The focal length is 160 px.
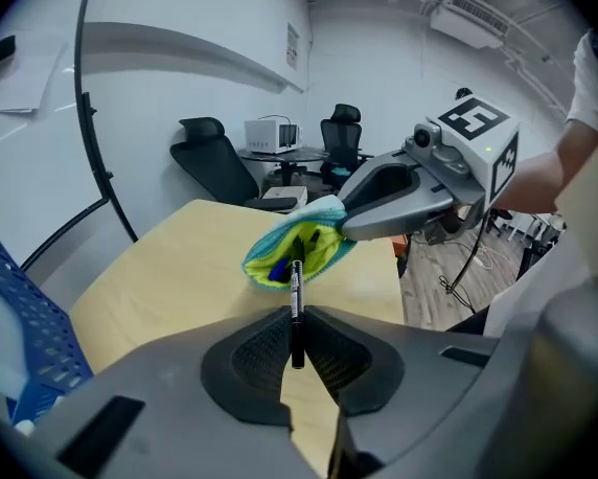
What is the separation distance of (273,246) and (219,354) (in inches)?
4.31

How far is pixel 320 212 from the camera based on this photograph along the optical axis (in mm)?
142

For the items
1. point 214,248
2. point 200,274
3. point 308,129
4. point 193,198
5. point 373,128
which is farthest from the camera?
point 308,129

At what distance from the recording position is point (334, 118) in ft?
4.503

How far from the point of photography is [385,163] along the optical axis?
0.149 m

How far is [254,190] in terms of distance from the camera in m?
1.092

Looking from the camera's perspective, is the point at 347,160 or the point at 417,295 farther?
the point at 347,160

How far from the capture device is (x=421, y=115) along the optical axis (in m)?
1.695

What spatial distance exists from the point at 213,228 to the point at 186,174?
2.555 feet

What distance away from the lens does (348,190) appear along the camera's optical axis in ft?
0.510

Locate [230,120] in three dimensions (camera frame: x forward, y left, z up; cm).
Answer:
(100.1, 54.2, 94.4)

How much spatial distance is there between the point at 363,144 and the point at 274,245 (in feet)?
9.276

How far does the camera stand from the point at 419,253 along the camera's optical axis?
58.23 inches

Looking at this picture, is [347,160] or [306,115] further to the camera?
[306,115]

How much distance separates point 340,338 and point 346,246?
10.4 cm

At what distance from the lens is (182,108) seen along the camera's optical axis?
23.64 inches

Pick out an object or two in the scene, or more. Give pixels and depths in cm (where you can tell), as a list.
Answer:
- pouch [292,253]
- black pen [296,314]: 11.1 cm

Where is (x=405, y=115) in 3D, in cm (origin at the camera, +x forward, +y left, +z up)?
(178.5, -167.6, 189.3)
